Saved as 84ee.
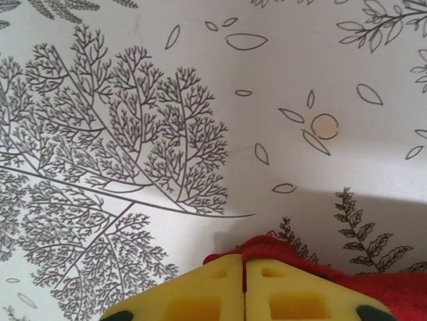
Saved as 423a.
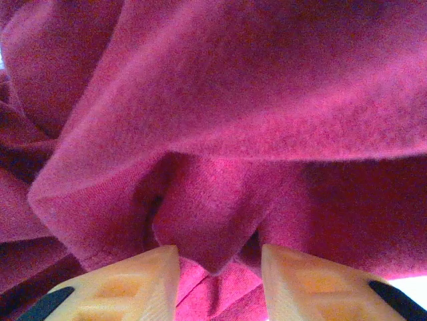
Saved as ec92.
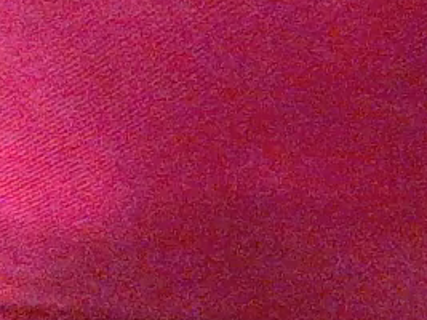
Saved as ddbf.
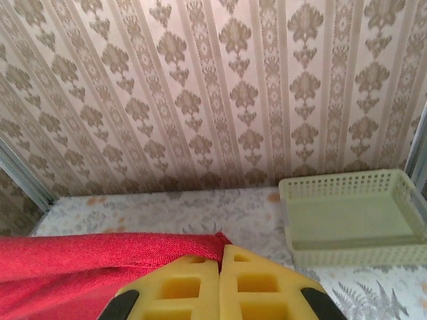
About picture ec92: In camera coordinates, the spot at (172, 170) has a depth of 9.1 cm.
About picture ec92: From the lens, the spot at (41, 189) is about 9.2 cm away.
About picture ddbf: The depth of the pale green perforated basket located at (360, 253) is 50.8 cm.
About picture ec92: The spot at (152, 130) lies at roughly 9.0 cm from the camera.
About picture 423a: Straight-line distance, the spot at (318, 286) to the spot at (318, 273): 0.4 cm.
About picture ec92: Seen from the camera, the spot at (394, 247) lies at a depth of 8.9 cm.
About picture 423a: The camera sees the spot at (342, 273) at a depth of 6.8 cm.
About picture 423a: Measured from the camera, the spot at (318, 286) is 7.2 cm away.
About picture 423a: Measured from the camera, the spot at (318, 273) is 7.1 cm away.
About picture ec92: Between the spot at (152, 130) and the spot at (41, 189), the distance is 1.8 cm.
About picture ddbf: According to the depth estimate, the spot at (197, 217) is 74.5 cm from the camera.
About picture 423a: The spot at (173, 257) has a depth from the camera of 8.2 cm.
